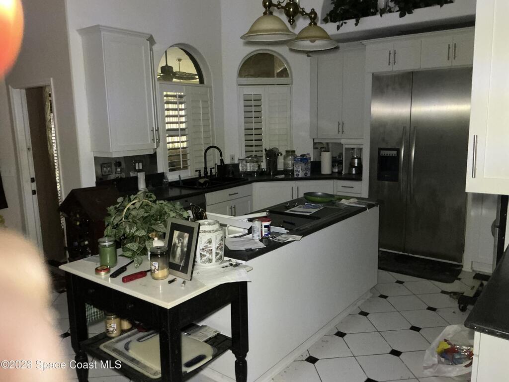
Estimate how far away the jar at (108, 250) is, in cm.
233.6
